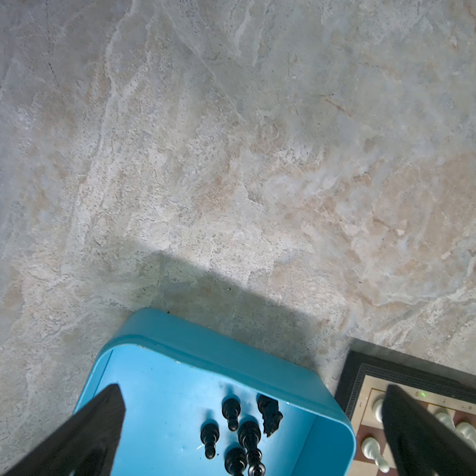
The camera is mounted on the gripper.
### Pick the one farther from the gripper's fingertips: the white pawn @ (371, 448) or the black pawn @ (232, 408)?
white pawn

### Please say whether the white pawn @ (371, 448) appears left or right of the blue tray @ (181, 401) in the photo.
right

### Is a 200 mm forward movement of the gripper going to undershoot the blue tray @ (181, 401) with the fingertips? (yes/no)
No.

